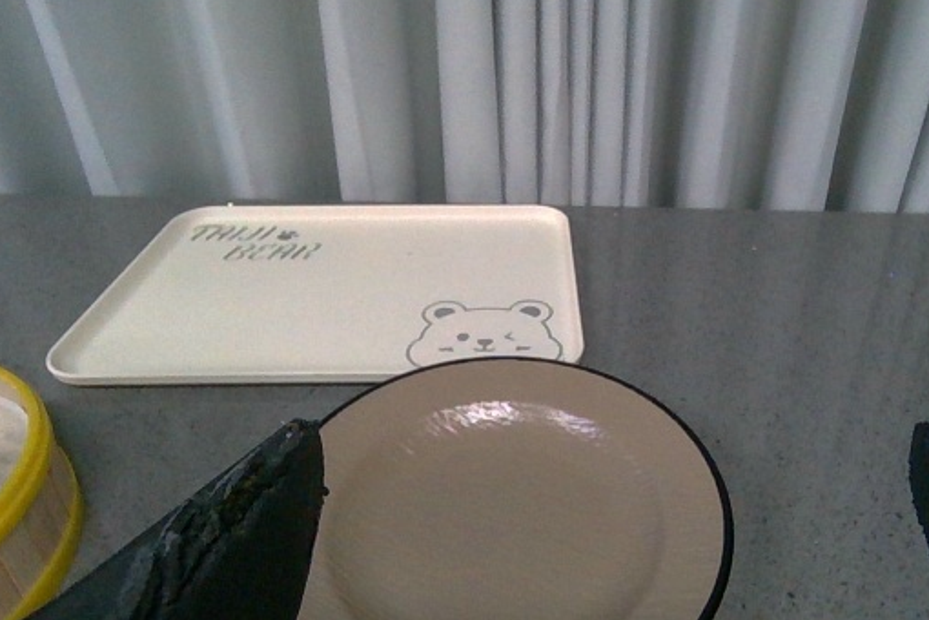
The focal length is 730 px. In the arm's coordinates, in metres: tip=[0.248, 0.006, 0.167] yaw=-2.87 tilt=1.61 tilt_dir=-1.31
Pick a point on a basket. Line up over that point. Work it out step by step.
Basket: pixel (17, 549)
Going straight down, the gripper lands: below the image
Offset right in the image: about -0.254 m
Offset up in the image: about 0.156 m
Image right, in the arm's axes = (cos(yaw), sin(yaw)) = (cos(-2.87), sin(-2.87)) = (-0.963, -0.268)
Image up, in the arm's axes = (-sin(yaw), cos(yaw)) = (0.268, -0.963)
Move = offset right * image right + offset up * image up = -0.254 * (-0.963, -0.268) + 0.156 * (0.268, -0.963) = (0.286, -0.082) m
New position = tip + move = (0.248, 0.006) + (0.286, -0.082) = (0.534, -0.076) m
Distance to move = sqrt(0.286^2 + (-0.082)^2) = 0.298 m
Lined up already (within 0.02 m)? 0.298 >= 0.02, so no
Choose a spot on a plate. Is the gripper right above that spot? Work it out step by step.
Plate: pixel (523, 546)
Going straight down, the gripper lands: below the image
Offset right in the image: about -0.023 m
Offset up in the image: about 0.182 m
Image right, in the arm's axes = (cos(yaw), sin(yaw)) = (cos(-2.87), sin(-2.87)) = (-0.963, -0.268)
Image up, in the arm's axes = (-sin(yaw), cos(yaw)) = (0.268, -0.963)
Move = offset right * image right + offset up * image up = -0.023 * (-0.963, -0.268) + 0.182 * (0.268, -0.963) = (0.071, -0.169) m
New position = tip + move = (0.248, 0.006) + (0.071, -0.169) = (0.319, -0.163) m
Distance to move = sqrt(0.071^2 + (-0.169)^2) = 0.183 m
Lined up (within 0.02 m)? 0.183 >= 0.02, so no
